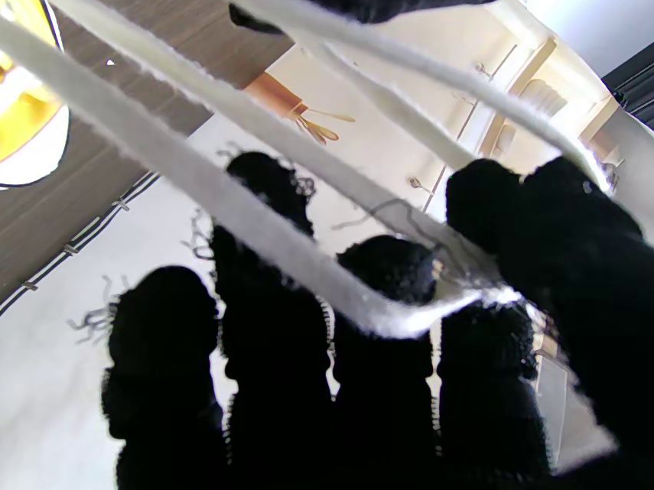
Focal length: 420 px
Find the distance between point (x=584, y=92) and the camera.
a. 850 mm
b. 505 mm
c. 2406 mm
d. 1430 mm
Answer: a. 850 mm
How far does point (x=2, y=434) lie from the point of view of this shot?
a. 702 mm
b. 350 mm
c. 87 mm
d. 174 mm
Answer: b. 350 mm
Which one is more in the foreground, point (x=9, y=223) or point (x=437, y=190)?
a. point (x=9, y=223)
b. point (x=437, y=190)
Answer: a. point (x=9, y=223)
